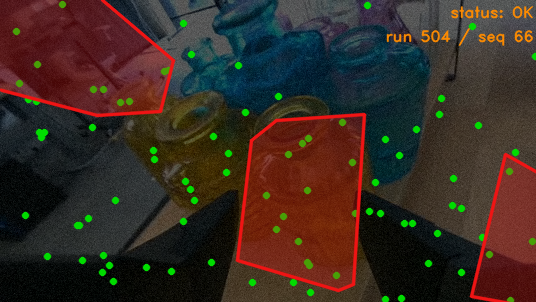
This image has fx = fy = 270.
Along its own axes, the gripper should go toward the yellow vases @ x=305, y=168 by 1 cm right and 1 cm up.
